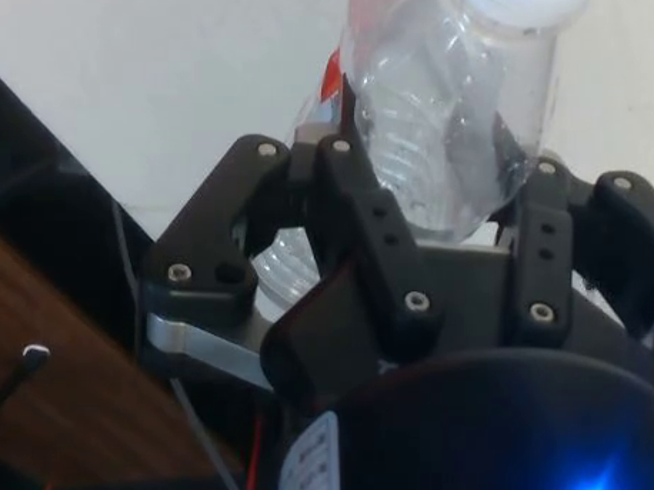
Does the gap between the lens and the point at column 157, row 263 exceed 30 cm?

No

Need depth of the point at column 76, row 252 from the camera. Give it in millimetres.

1810 mm

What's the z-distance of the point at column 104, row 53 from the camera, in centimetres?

66.8 cm

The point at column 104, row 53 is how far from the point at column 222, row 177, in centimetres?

53.1 cm

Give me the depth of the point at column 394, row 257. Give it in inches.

5.8 in

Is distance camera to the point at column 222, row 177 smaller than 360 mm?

Yes

